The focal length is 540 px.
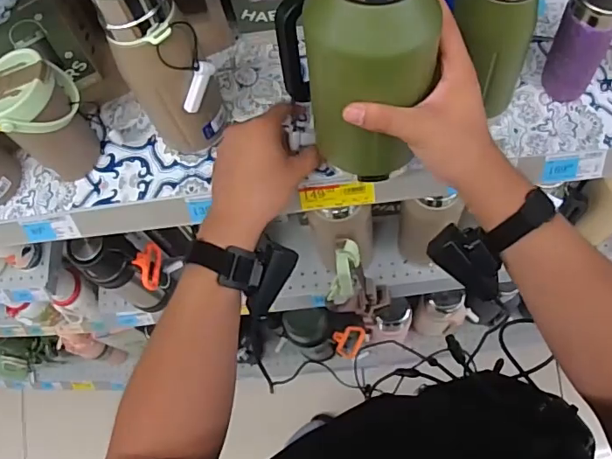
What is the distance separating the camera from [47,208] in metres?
0.585

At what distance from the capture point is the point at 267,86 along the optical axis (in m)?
0.602

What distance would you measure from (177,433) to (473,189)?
0.310 metres

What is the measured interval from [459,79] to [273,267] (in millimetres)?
237

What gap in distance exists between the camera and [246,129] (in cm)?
50.0

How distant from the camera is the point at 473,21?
42.6 cm

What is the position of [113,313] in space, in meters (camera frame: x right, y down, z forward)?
(-0.400, 0.174, 1.059)

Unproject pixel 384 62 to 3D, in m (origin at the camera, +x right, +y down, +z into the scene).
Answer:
(0.055, -0.119, 0.368)

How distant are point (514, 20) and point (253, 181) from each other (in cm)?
27.4

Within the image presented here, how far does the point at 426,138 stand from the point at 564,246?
0.140 m

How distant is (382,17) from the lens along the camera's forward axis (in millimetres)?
346

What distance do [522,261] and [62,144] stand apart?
18.92 inches

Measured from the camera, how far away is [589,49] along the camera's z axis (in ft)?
1.510

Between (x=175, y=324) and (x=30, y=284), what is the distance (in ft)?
1.942

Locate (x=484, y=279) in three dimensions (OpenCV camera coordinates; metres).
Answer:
(0.147, 0.042, 0.427)

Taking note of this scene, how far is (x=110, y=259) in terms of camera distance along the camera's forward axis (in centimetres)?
82.7

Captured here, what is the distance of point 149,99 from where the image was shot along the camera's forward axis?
0.489 metres

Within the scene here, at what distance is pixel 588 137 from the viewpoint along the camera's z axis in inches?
20.92
